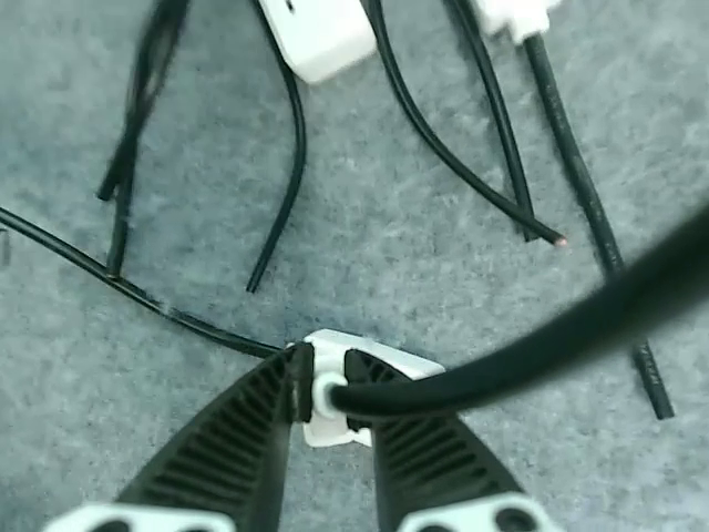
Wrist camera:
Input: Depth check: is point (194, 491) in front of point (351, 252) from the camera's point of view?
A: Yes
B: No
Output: A
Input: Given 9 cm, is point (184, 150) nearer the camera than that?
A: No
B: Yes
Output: A
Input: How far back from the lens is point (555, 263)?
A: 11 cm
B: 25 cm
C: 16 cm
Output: C
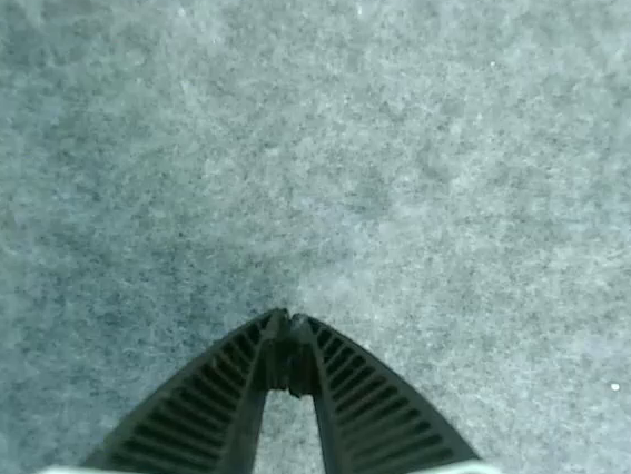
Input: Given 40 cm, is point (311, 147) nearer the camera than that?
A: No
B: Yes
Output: B
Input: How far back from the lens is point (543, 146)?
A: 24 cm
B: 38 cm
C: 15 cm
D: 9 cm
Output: C
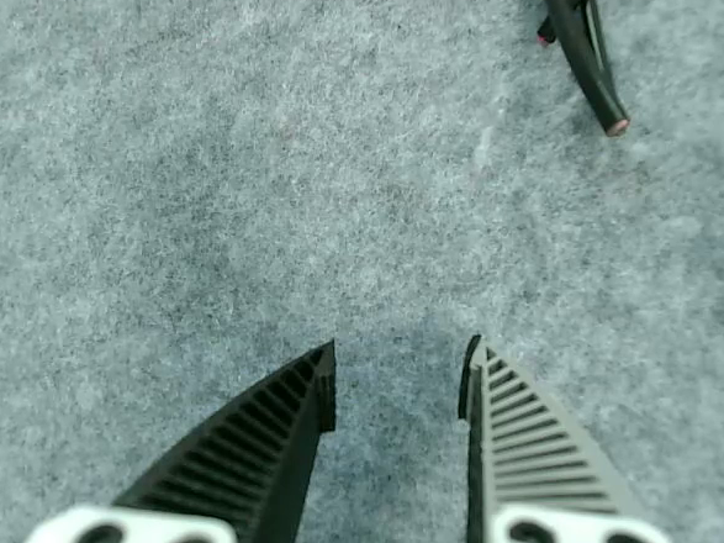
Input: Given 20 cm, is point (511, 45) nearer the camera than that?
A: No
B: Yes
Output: B
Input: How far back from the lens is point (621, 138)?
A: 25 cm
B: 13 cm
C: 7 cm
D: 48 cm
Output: B
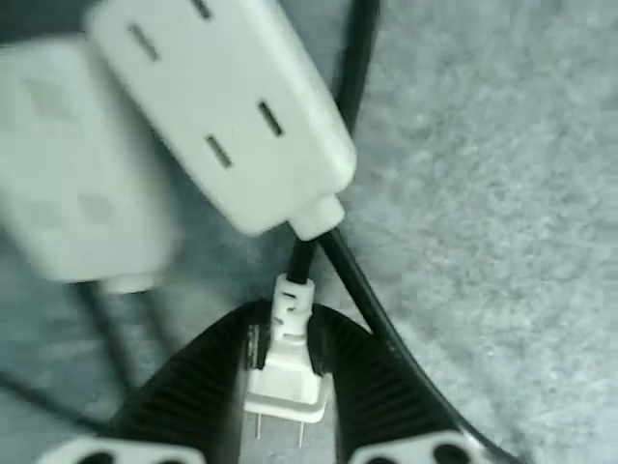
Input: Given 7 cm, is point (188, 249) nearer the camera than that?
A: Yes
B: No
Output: B
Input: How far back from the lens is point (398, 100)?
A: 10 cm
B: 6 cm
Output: A
